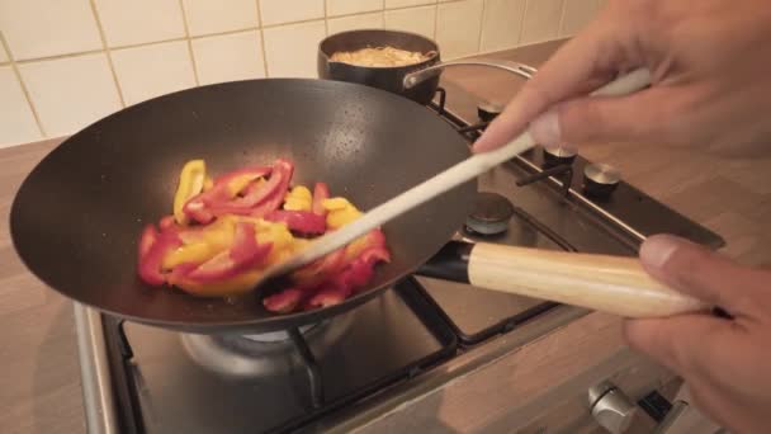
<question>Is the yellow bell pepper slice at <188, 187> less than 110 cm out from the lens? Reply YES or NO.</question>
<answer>YES</answer>
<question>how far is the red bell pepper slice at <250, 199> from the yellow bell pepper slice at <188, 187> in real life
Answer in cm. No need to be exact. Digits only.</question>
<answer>5</answer>
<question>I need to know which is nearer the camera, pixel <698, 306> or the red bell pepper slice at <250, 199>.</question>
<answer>pixel <698, 306></answer>
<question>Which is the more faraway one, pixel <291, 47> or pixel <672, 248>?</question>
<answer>pixel <291, 47></answer>
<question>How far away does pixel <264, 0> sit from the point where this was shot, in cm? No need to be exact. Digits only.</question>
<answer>66</answer>
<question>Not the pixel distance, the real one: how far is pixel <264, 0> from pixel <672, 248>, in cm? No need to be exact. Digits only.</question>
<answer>50</answer>
